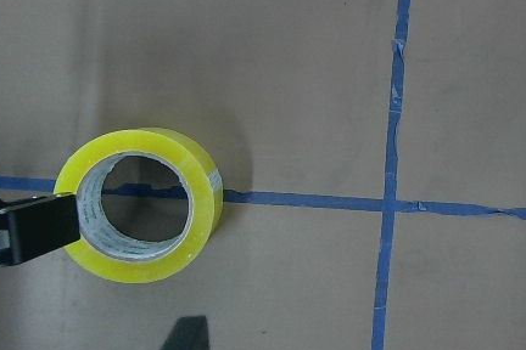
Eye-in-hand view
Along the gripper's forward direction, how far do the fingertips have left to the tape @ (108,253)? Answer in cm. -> Measured along the approach axis, the fingertips are short of the tape @ (108,253) by 23.5cm.
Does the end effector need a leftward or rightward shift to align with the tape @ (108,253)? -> Relative to the end effector, the tape @ (108,253) falls on the left.
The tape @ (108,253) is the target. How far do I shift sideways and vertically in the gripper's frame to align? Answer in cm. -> To center the tape @ (108,253) on the tool axis, the gripper moves 17.3cm left and 5.6cm down.
